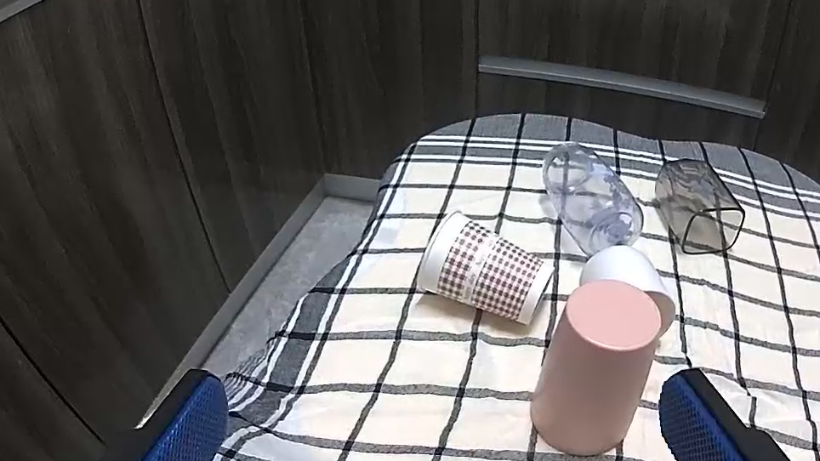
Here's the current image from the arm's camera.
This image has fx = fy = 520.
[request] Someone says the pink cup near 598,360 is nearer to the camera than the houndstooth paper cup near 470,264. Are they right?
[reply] yes
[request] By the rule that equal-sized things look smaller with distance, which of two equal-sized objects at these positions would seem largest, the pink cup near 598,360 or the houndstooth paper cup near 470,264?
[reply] the pink cup
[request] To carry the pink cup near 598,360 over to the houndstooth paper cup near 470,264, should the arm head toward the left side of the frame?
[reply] yes
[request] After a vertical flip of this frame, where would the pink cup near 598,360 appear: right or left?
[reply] right
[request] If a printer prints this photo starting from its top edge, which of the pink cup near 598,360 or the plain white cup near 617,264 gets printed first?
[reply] the plain white cup
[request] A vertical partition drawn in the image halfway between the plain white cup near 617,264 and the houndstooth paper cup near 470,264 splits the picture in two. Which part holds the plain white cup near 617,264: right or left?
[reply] right
